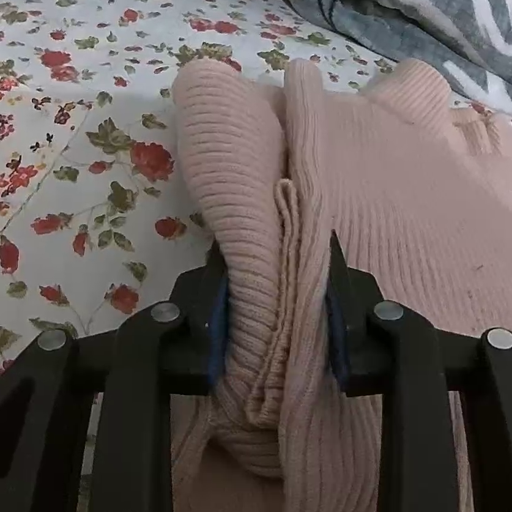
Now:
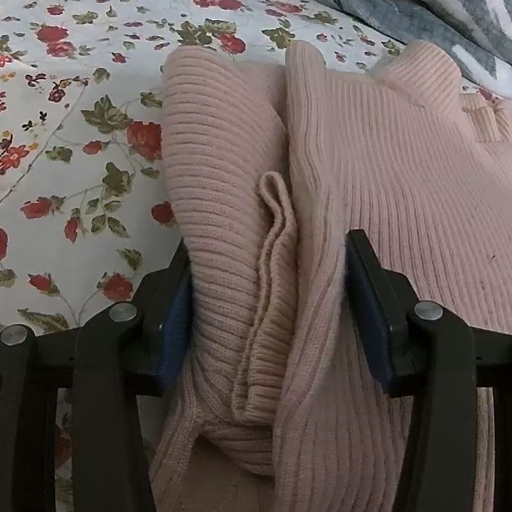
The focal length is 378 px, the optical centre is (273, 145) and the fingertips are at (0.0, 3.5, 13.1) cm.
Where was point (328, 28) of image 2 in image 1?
[321, 49]
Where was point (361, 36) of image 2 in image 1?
[354, 56]
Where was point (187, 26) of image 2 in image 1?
[185, 50]
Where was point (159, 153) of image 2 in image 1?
[160, 173]
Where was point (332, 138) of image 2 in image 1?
[326, 153]
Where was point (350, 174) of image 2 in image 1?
[342, 188]
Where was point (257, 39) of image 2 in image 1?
[252, 61]
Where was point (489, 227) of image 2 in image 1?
[478, 238]
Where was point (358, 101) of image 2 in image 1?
[350, 119]
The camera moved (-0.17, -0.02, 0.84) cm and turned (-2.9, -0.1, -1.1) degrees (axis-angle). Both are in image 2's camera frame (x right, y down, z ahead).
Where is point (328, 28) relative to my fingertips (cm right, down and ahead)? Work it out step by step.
Match in image 1: (321, 49)
Lens distortion: small
With the camera's turn undone = (321, 49) rotated by (2.9, 0.1, 1.1) degrees = (324, 29)
Disparity in x = 324 - 328 = -4 px, too small to triangulate
Depth by eye ≈ 26.7 cm
Right of the camera ≈ 4.0 cm
Down from the camera ≈ -8.6 cm
From the fingertips = (right, down, depth) - fingertips = (4.0, -8.6, 26.7) - (0.0, 3.5, 13.1) = (4.0, -12.1, 13.6) cm
Between the fingers? no
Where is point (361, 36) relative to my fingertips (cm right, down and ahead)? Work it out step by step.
Match in image 1: (354, 56)
Lens distortion: small
With the camera's turn undone = (354, 56) rotated by (2.9, 0.1, 1.1) degrees = (358, 37)
Disparity in x = 358 - 361 = -3 px, too small to triangulate
Depth by eye ≈ 27.7 cm
Right of the camera ≈ 6.8 cm
Down from the camera ≈ -8.4 cm
From the fingertips = (right, down, depth) - fingertips = (6.8, -8.4, 27.7) - (0.0, 3.5, 13.1) = (6.8, -11.9, 14.6) cm
Between the fingers? no
